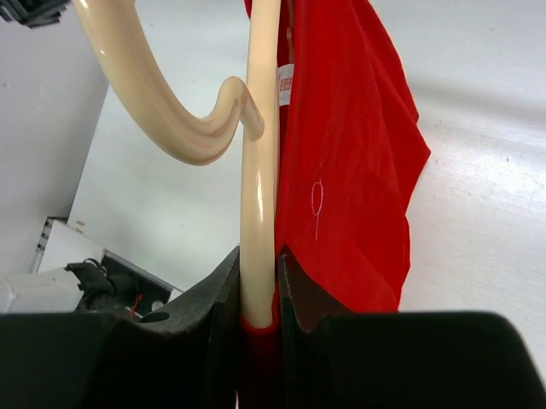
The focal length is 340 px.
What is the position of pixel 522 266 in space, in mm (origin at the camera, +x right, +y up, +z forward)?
(318, -76, 428)

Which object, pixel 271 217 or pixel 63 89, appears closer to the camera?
pixel 271 217

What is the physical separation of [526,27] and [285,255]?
532mm

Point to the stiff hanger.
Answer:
(258, 170)

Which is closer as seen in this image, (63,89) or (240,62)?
(240,62)

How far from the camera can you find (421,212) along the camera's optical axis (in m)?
0.482

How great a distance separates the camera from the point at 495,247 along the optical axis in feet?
1.449

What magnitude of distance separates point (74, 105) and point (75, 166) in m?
0.153

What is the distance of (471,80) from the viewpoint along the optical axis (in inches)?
18.51

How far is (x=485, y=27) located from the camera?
46.9 cm

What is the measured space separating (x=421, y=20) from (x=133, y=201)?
625 mm

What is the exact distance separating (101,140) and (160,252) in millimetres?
316

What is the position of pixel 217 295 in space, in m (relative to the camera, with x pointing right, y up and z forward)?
(-0.015, -0.023, 0.089)

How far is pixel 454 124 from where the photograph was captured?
47.5cm

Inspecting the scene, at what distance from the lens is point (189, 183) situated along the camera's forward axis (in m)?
0.657

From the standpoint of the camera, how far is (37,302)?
1.613 feet

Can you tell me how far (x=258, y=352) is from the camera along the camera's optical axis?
102 millimetres

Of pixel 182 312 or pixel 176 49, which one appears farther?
pixel 176 49
